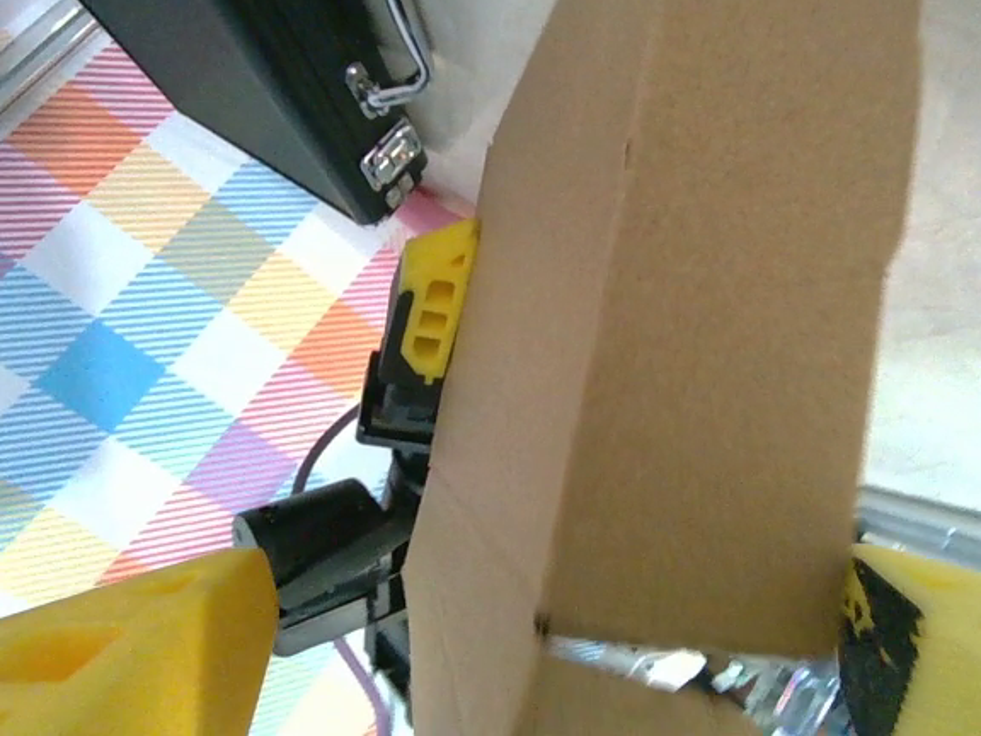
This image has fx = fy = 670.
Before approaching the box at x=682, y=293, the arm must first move 0.016 meters right and 0.040 meters up.
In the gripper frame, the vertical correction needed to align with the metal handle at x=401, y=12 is 0.068 meters up.
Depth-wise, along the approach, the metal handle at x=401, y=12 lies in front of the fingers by 0.259 meters.
